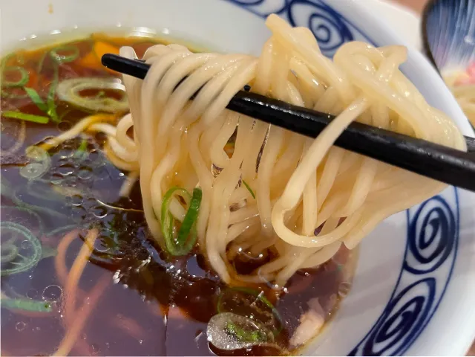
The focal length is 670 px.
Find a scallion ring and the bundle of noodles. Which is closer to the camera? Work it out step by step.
Scallion ring: pixel (96, 102), depth ≈ 22.7 cm
Bundle of noodles: pixel (268, 158), depth ≈ 16.1 cm
Compare the depths: 16.1 < 22.7
Answer: bundle of noodles
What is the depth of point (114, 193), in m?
0.204
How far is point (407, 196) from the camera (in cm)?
15.8
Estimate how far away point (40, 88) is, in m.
0.226
